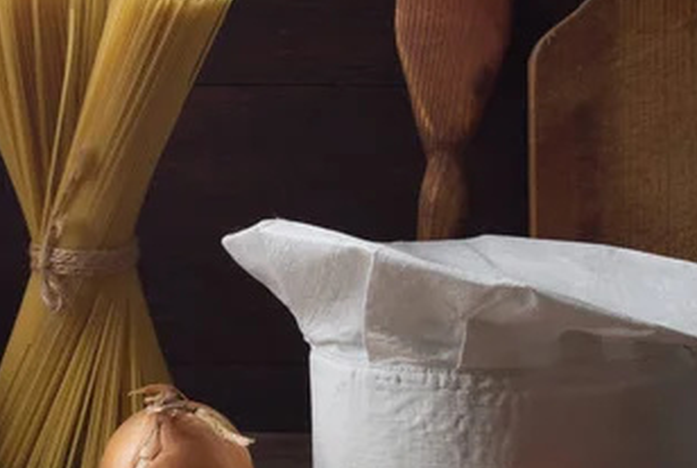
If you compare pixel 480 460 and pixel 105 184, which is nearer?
pixel 480 460

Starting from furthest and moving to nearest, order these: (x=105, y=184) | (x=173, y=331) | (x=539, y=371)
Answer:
(x=173, y=331) → (x=105, y=184) → (x=539, y=371)

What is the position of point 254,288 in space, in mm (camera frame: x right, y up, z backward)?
(-73, -42, -1580)

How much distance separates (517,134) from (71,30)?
39 centimetres

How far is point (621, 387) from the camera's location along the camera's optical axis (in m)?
1.14

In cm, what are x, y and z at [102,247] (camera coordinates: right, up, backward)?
(-17, -1, -137)

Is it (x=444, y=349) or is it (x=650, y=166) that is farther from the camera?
(x=650, y=166)

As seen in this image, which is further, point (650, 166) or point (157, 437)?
point (650, 166)

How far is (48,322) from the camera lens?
4.52 ft

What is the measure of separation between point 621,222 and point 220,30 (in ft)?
1.11

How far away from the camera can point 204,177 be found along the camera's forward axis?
61.6 inches

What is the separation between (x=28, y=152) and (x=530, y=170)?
37 cm

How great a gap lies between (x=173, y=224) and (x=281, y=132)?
112 millimetres

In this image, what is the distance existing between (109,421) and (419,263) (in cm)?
35

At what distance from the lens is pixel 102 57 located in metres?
1.32

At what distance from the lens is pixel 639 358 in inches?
45.5

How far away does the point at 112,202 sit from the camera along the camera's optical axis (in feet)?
4.45

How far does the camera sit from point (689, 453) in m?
1.19

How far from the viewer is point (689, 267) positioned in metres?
1.28

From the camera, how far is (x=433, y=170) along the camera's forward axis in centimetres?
149

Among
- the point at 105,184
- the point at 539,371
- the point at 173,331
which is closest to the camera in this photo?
the point at 539,371

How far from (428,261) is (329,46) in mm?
368

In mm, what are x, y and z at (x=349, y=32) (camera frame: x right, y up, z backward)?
(1, 154, -1548)
